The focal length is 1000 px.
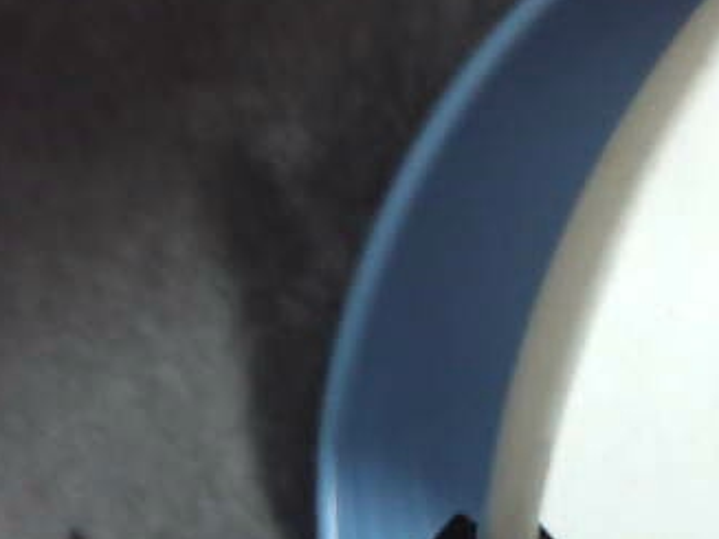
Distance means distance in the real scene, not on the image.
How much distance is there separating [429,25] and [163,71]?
4.5 cm

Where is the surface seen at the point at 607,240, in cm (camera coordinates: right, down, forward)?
(2.4, -0.3, 9.6)

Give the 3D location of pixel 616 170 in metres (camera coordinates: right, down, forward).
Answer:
(0.026, -0.010, 0.098)

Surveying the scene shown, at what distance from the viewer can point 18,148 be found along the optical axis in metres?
0.150

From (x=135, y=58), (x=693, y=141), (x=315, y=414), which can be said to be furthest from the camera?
(x=315, y=414)

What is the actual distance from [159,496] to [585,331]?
0.095m

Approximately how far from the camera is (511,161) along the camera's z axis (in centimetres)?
16.7

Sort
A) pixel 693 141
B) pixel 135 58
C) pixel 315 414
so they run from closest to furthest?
1. pixel 693 141
2. pixel 135 58
3. pixel 315 414

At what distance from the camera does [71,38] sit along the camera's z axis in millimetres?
149

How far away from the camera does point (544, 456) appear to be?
0.097 meters

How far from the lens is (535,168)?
17.1cm

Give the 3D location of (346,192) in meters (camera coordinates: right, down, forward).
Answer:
(-0.002, -0.013, 0.171)

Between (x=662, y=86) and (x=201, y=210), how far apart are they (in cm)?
8.4

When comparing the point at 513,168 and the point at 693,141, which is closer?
the point at 693,141

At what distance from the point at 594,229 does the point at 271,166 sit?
7.8 centimetres

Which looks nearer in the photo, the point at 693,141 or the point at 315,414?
the point at 693,141

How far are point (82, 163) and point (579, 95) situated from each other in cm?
8.0

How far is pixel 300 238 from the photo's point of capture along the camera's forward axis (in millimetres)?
169

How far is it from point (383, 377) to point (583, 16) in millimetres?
68

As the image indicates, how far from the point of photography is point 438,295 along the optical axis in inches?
6.64

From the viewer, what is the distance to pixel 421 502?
0.178 metres

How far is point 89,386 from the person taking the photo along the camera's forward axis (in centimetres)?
16.0

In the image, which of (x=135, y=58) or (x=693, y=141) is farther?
(x=135, y=58)
